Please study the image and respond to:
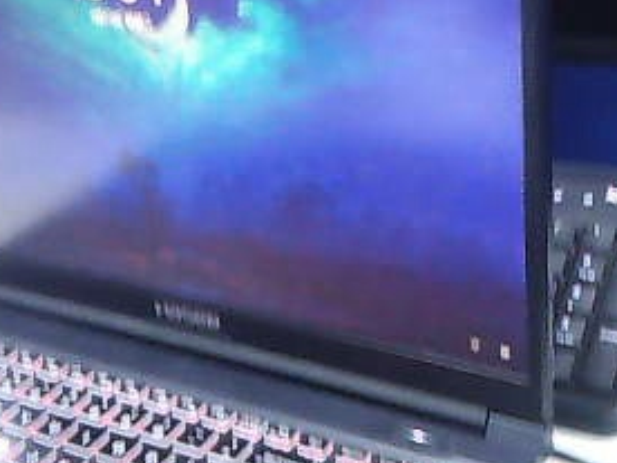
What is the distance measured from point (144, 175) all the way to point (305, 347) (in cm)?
10.4

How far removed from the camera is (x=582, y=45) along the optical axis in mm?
465

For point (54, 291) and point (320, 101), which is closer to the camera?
point (320, 101)

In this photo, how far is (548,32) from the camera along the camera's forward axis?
0.33 m

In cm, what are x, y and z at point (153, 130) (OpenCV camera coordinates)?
(-6.6, -4.3, 44.0)

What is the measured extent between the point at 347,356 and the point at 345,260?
49 mm

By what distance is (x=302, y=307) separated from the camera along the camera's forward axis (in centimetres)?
44.2

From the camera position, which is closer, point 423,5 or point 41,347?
point 423,5

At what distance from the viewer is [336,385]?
0.45 m

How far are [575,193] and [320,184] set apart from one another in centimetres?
17.2

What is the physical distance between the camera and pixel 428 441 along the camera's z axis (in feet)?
1.36

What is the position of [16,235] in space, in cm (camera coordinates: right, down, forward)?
(-14.8, 0.3, 52.9)

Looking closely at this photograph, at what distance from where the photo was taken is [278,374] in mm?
467

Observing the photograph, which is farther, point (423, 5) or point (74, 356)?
point (74, 356)

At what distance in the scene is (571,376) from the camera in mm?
443

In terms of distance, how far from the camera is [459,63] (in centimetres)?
34.6

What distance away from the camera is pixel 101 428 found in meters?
0.45

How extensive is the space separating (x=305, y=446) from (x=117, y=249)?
13.8cm

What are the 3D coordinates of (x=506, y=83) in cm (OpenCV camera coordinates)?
(6.6, -4.9, 34.0)

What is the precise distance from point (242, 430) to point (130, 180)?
123mm
